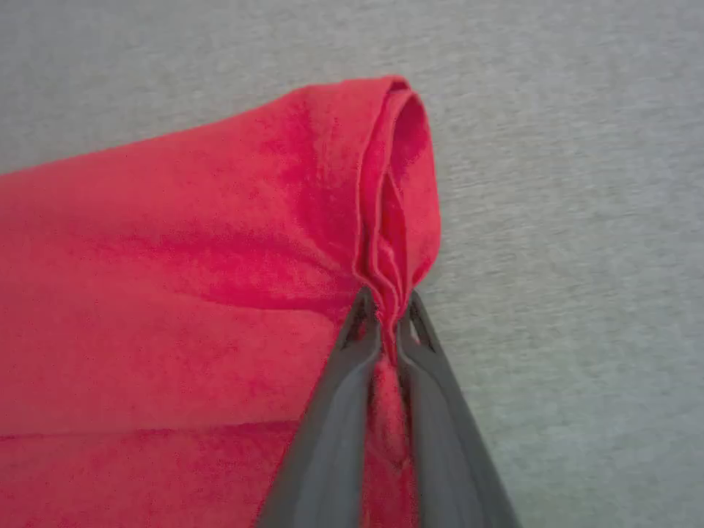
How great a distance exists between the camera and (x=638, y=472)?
0.096m

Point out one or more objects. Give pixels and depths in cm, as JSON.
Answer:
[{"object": "garment", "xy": [160, 293], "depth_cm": 11.7}]

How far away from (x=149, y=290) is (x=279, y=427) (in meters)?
0.059

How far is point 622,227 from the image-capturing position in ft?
0.349

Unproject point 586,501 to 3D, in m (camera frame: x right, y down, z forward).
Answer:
(0.066, 0.067, 0.097)

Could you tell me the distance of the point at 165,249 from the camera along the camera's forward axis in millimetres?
118

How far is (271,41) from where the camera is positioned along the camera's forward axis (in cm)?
13.3

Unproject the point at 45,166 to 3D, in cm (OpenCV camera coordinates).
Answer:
(-10.7, -3.4, 12.9)

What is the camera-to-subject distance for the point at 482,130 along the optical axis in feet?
0.380

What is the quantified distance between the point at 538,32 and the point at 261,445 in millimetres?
163

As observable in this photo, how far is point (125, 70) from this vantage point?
0.139 m

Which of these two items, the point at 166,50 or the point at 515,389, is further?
the point at 166,50

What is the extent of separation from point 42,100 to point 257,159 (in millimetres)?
99

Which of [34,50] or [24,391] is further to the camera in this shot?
[34,50]

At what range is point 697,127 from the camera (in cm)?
10.9

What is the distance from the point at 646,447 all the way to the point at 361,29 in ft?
0.534

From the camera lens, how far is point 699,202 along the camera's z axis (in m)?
0.105
